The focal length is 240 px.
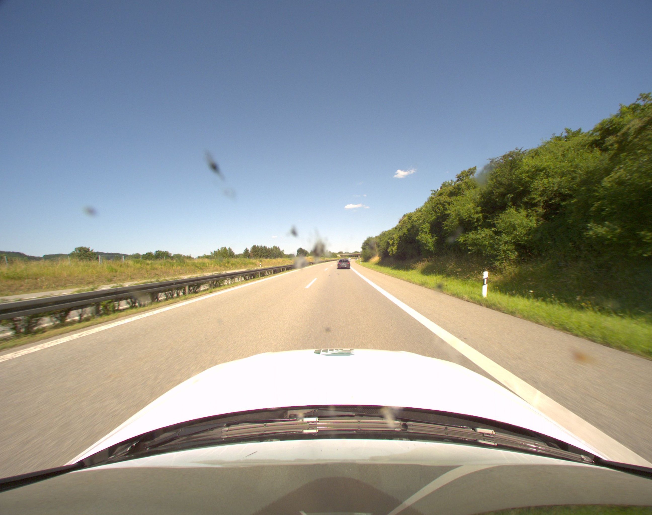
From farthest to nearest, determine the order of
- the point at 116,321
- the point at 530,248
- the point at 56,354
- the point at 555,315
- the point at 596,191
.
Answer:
the point at 530,248
the point at 596,191
the point at 116,321
the point at 555,315
the point at 56,354

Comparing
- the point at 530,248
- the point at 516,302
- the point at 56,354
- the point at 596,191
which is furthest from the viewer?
the point at 530,248

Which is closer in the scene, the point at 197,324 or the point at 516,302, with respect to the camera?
the point at 197,324

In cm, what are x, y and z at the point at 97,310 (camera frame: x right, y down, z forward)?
(-637, 147, 668)

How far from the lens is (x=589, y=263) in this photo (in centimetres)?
871

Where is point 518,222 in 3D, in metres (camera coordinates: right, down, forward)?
(9.10, -1.60, 11.81)

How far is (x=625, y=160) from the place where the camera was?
7.25m

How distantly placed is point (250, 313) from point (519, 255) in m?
13.2

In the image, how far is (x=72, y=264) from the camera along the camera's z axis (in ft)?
81.8

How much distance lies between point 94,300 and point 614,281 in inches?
591

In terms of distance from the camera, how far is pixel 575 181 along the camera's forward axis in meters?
11.4

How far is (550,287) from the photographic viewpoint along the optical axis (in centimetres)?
910

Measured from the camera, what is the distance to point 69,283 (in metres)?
20.8

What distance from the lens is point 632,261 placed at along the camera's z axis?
6.63 m

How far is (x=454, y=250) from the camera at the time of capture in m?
20.0

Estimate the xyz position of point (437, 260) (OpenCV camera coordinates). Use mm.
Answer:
(10172, 447, 23149)

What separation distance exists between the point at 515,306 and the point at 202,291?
12.8 metres

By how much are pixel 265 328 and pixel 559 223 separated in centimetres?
1383

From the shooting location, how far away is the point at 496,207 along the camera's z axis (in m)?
15.7

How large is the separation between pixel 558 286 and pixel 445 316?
6398 mm

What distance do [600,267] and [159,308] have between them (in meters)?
14.7

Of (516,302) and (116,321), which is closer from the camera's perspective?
(116,321)

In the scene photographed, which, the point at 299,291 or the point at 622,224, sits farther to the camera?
the point at 299,291
